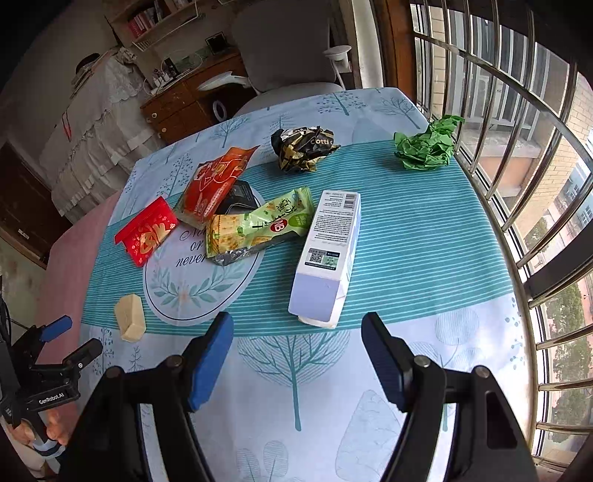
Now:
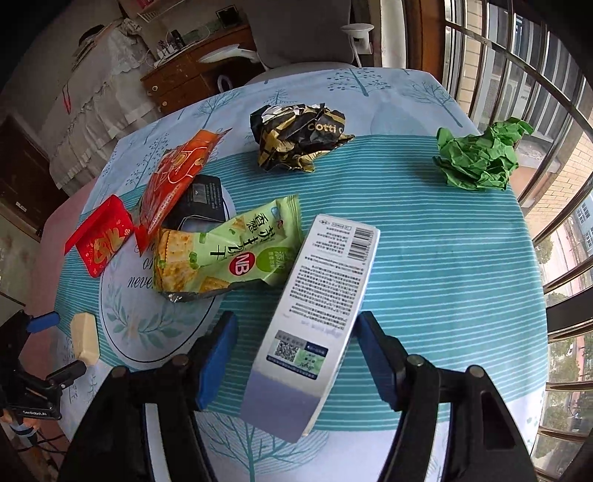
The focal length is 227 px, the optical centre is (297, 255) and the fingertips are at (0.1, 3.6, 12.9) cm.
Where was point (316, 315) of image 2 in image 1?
[330, 237]
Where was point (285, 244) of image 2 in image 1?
[305, 211]
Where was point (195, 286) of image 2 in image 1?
[247, 243]
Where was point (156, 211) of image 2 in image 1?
[208, 202]
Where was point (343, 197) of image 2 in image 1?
[337, 185]
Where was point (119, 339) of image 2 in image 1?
[169, 308]
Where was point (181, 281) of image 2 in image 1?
[234, 243]
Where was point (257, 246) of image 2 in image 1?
[286, 216]
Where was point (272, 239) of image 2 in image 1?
[296, 211]
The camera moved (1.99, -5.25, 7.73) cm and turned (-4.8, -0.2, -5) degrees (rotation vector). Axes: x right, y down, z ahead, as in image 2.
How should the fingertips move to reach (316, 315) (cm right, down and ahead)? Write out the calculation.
Match in image 1: (330, 237)
Lens distortion: small
Without the rotation = (330, 237) rotated by (4.8, 0.2, 5) degrees = (333, 221)
Disparity in y = 221 - 315 = -94 px
Pixels from centre = 221 - 255 = -34 px
Depth = (focal length * move down - pixels from centre * move ahead) / disparity = (227 * (-5.25) - (-34) * 7.73) / (-94) = (-1191.75 - (-262.82)) / (-94) = -928.93 / (-94) = 9.9 cm
Right of the camera = (x - centre x) * depth / focal length = (316 - 297) * 9.9 / 227 = 0.8 cm
Down from the camera = (y - centre y) * depth / focal length = (315 - 255) * 9.9 / 227 = 2.6 cm
From the fingertips = (right, down, depth) - fingertips = (0.8, 2.6, 9.9) - (0.1, 3.6, 12.9) = (0.7, -1.0, -3.0) cm
If I closed now, would that point be between the fingertips? maybe
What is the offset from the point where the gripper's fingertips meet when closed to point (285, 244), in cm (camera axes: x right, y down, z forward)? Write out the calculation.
Match in image 1: (305, 211)
Lens distortion: small
Without the rotation = (305, 211) rotated by (4.8, 0.2, 5) degrees = (311, 192)
Disparity in y = 192 - 244 = -52 px
Pixels from centre = 192 - 255 = -63 px
Depth = (focal length * move down - pixels from centre * move ahead) / disparity = (227 * (-5.25) - (-63) * 7.73) / (-52) = (-1191.75 - (-486.99)) / (-52) = -704.76 / (-52) = 13.6 cm
Right of the camera = (x - centre x) * depth / focal length = (285 - 297) * 13.6 / 227 = -0.7 cm
Down from the camera = (y - centre y) * depth / focal length = (244 - 255) * 13.6 / 227 = -0.7 cm
From the fingertips = (right, down, depth) - fingertips = (-0.7, -0.7, 13.6) - (0.1, 3.6, 12.9) = (-0.8, -4.3, 0.7) cm
If I closed now, would that point be between the fingertips? no
